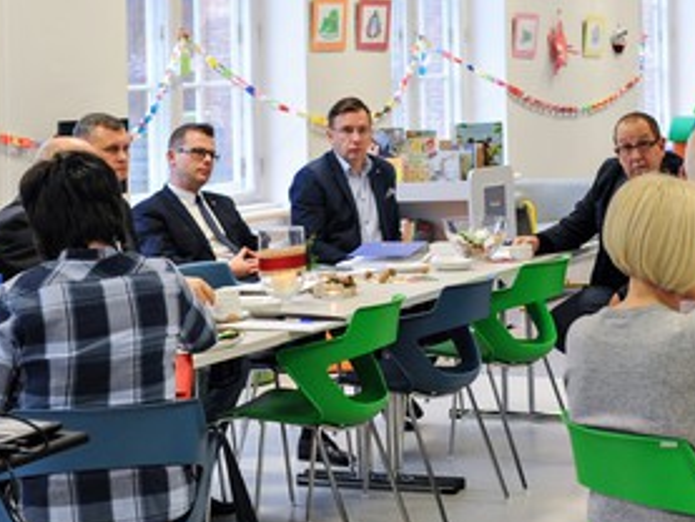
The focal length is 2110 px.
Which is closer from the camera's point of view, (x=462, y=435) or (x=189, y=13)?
(x=462, y=435)

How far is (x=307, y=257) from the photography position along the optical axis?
747 centimetres

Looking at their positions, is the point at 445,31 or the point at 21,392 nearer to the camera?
the point at 21,392

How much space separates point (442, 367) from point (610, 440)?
132 inches

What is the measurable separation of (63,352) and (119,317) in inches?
5.5

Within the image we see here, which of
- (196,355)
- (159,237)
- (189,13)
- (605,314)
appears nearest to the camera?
(605,314)

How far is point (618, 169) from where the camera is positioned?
8563 mm

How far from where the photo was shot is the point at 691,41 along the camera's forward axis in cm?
1769

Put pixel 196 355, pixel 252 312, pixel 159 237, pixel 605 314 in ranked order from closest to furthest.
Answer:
pixel 605 314 < pixel 196 355 < pixel 252 312 < pixel 159 237

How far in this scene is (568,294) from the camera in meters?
8.77

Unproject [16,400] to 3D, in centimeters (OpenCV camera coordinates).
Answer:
(-70, 30, 453)

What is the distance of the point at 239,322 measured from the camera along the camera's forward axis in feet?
20.5

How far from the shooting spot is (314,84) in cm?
1124

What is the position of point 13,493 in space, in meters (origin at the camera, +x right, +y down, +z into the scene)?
(-0.71, 0.50, 4.53)

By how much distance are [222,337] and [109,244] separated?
143 cm

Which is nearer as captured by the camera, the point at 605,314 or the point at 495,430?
the point at 605,314

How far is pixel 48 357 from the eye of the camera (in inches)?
177

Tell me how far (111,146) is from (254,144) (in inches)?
150

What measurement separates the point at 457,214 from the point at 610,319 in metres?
5.92

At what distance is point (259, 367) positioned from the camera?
7288 mm

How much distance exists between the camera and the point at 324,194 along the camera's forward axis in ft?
29.2

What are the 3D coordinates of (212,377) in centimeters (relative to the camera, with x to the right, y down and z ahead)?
(-40, 34, 623)

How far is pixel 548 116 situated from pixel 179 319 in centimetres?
976
